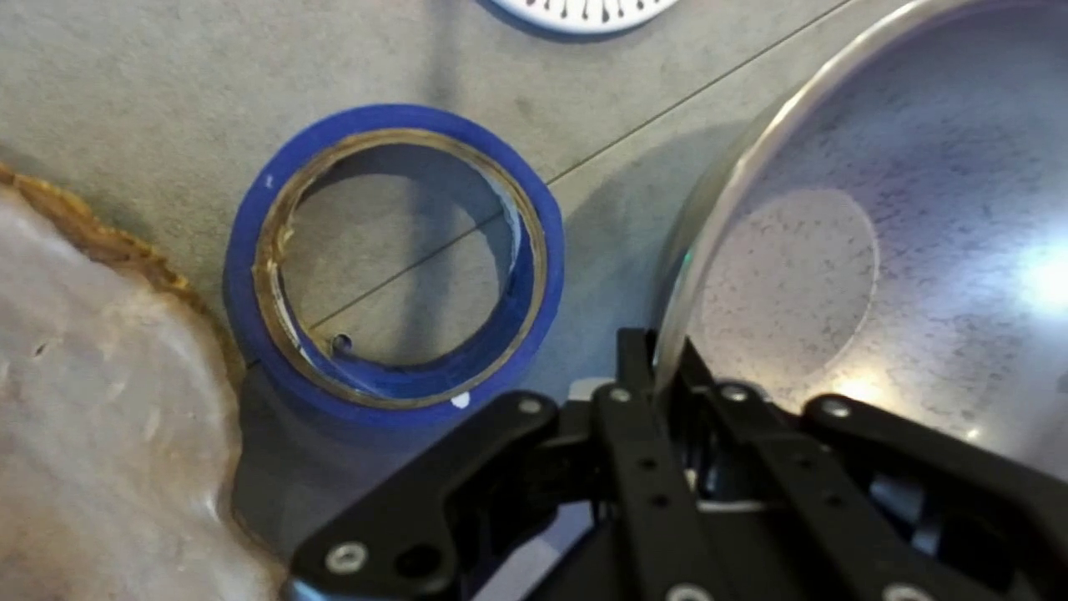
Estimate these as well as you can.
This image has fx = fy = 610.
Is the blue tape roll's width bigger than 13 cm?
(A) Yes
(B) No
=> B
